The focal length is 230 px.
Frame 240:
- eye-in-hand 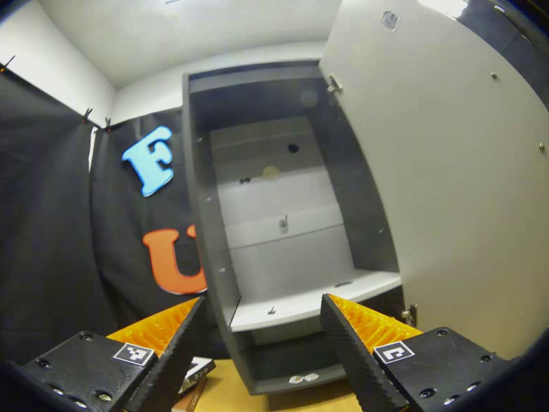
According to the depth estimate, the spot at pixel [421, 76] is 0.213 m from the camera.
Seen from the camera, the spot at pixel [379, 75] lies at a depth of 0.294 m.
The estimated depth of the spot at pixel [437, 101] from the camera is 0.206 m.
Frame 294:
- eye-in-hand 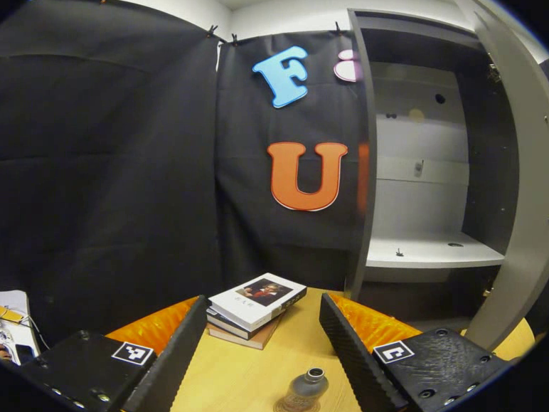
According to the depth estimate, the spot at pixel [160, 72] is 0.638 m from the camera.
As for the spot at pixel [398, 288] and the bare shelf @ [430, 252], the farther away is the spot at pixel [398, 288].
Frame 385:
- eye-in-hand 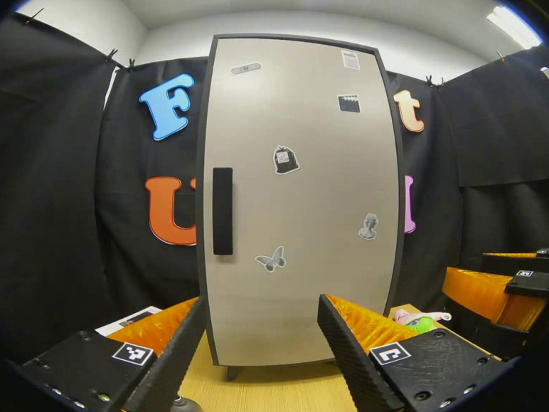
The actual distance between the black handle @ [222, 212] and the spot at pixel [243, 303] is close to 0.176 m.
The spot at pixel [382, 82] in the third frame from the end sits 0.296 m from the camera.
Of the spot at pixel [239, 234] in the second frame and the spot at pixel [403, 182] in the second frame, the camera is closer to the spot at pixel [403, 182] in the second frame.
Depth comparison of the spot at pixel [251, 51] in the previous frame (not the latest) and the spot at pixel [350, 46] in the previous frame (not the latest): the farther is the spot at pixel [251, 51] in the previous frame (not the latest).
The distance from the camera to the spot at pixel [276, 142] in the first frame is 0.689 m.
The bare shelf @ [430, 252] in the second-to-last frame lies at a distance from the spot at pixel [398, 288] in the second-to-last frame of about 0.231 m.
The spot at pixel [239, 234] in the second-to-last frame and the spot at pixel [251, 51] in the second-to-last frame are 1.011 m apart.
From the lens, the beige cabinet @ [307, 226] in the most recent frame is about 0.350 m away.
